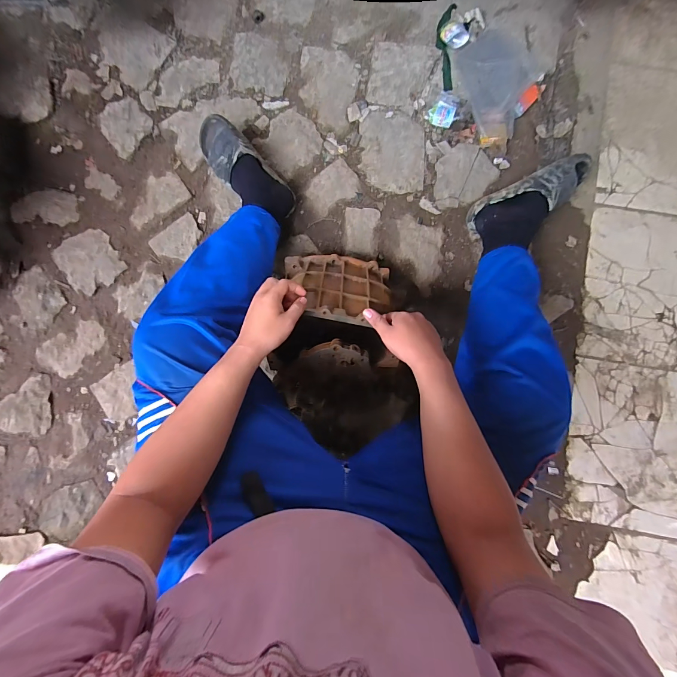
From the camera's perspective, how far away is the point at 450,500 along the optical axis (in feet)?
1.47

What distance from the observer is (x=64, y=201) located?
946mm

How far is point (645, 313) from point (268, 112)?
1.14 meters

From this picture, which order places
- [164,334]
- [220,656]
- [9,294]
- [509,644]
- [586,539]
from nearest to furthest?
[220,656] < [509,644] < [164,334] < [586,539] < [9,294]

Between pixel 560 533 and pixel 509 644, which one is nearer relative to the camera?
pixel 509 644

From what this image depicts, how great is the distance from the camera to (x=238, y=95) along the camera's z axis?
0.94 m

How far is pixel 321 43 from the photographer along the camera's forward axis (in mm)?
945

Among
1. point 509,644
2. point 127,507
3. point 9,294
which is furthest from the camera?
point 9,294

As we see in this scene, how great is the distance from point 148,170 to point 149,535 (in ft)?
3.15

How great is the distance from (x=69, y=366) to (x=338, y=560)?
93.1 cm

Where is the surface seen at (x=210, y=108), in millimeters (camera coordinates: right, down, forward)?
(-360, -646, 939)

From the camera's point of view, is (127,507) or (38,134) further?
(38,134)

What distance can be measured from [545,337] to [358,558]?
1.668 feet

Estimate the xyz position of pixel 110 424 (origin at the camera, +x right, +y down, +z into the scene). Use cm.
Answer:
(-60.4, 22.8, 88.8)

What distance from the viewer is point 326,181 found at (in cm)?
91.9

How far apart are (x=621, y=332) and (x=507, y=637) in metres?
0.85

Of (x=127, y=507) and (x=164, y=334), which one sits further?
(x=164, y=334)

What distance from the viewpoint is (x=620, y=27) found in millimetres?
894

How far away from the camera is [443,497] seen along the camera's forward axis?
45.7 centimetres

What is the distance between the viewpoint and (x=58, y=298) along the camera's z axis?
36.21 inches

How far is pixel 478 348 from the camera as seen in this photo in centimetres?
65.3

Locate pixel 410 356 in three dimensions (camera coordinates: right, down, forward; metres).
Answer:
(0.112, 0.028, 0.519)

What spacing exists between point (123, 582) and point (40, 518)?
0.88 metres
